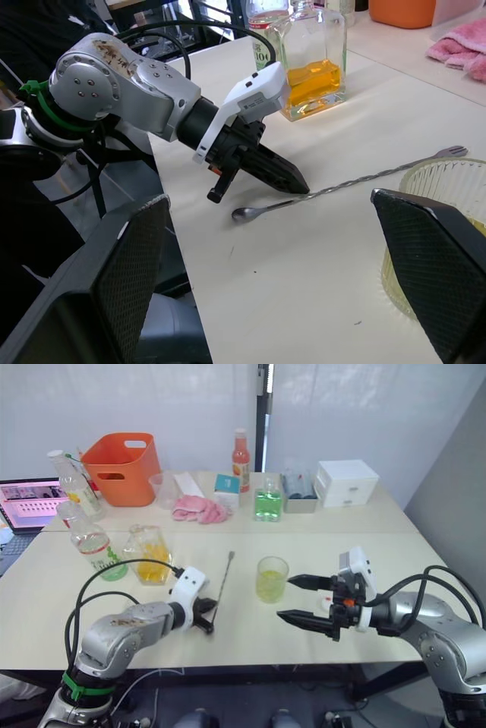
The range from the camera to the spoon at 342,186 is 30 centimetres.
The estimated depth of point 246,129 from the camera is 27 centimetres.
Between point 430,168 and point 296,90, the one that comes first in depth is point 430,168.
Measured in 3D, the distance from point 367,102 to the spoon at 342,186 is 18 centimetres.
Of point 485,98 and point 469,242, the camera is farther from point 485,98.
